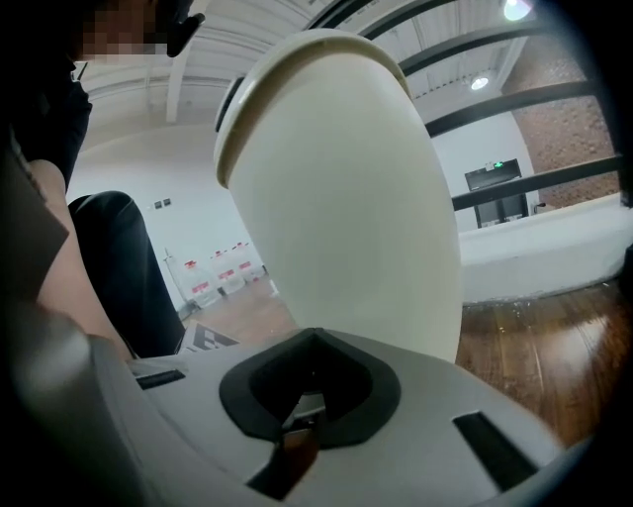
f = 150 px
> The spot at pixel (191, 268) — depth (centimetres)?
Roughly 154 cm.
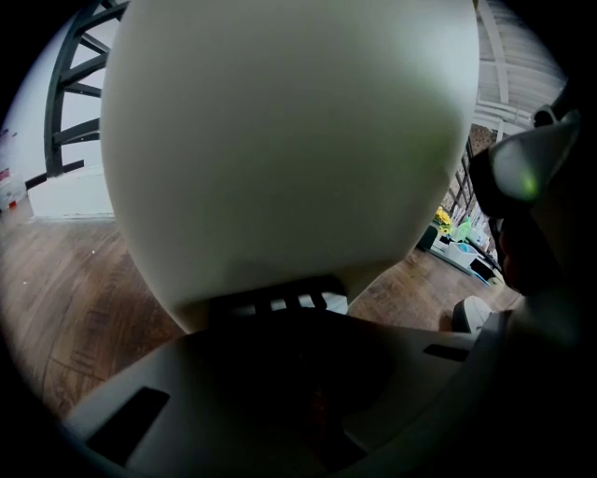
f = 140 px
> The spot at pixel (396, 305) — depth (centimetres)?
Roughly 20 cm.
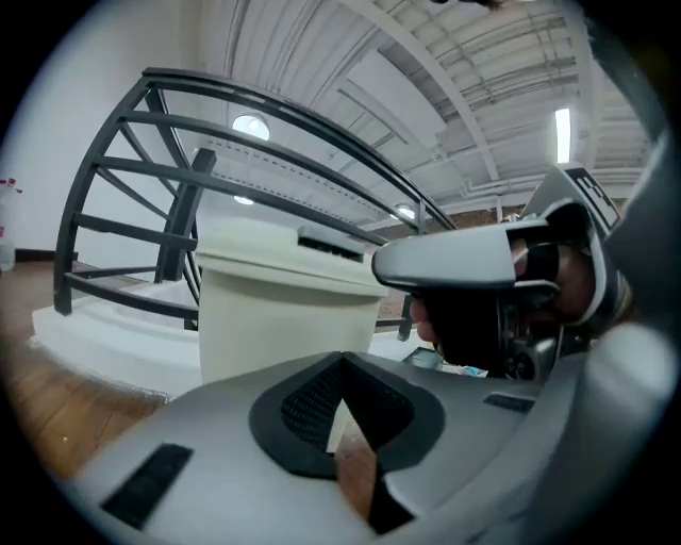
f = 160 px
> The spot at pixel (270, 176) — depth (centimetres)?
Roughly 405 cm.
